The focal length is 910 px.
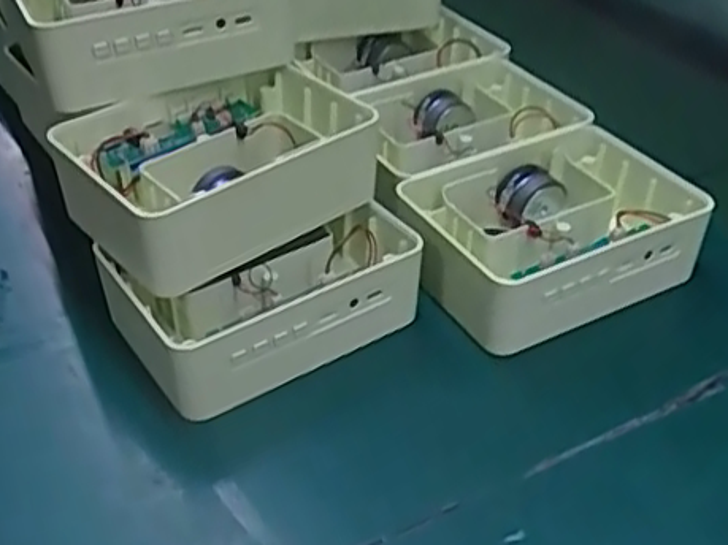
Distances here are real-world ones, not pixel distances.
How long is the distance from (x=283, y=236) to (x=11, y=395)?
154 mm

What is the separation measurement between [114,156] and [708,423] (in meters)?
0.318

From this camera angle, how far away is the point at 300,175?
0.432 metres

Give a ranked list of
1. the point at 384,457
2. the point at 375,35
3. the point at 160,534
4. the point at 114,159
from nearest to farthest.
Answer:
the point at 160,534 < the point at 384,457 < the point at 114,159 < the point at 375,35

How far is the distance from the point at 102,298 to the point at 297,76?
161 millimetres

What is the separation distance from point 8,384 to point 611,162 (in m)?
0.353

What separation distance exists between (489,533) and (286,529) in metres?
0.084

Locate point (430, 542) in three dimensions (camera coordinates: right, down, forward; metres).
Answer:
(0.027, 0.110, 0.371)

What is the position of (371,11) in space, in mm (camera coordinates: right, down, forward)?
(5, -182, 634)

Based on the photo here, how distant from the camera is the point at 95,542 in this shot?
1.225 ft

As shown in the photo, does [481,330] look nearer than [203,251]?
No

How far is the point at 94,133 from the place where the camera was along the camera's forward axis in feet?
1.537

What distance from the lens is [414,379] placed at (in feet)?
1.488

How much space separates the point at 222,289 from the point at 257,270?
2.1cm

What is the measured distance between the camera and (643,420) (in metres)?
0.425

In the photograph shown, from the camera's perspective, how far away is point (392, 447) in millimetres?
418

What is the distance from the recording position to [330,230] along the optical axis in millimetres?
471

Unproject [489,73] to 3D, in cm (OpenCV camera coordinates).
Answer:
(8.3, -13.3, 60.9)

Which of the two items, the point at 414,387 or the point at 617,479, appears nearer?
the point at 617,479

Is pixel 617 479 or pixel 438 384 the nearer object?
pixel 617 479

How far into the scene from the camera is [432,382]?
452 millimetres

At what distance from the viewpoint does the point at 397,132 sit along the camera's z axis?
1.910 feet

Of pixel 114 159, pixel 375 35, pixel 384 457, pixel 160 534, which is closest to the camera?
pixel 160 534
